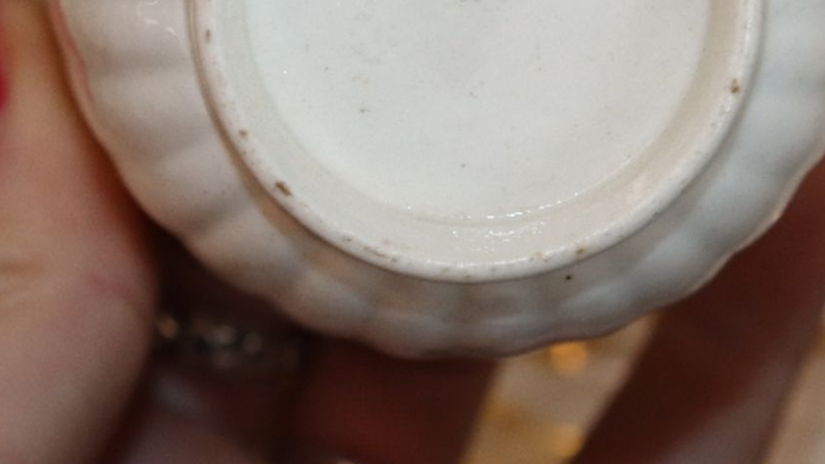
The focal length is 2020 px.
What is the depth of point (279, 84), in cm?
17.3
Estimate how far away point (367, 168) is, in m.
0.173
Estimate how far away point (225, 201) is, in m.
0.179
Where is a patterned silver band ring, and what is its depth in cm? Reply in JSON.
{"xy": [229, 344], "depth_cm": 25.3}
